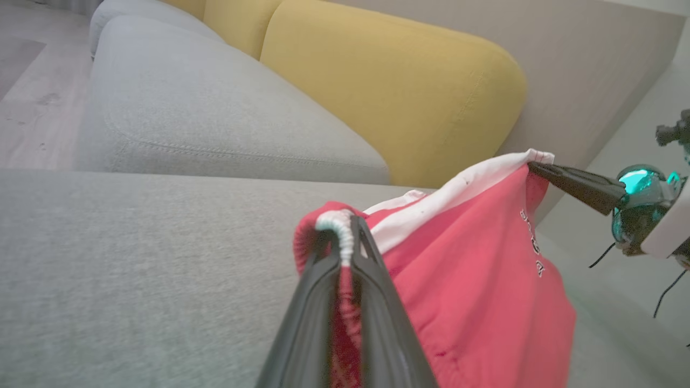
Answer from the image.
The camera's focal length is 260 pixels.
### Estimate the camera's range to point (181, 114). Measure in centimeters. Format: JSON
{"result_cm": 36.7}

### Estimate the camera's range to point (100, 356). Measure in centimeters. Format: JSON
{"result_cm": 9.0}

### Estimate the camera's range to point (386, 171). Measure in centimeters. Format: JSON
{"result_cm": 63.6}

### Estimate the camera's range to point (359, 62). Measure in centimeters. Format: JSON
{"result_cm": 78.7}

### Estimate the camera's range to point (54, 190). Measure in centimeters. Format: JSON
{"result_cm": 15.1}

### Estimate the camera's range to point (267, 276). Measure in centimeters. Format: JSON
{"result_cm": 15.0}

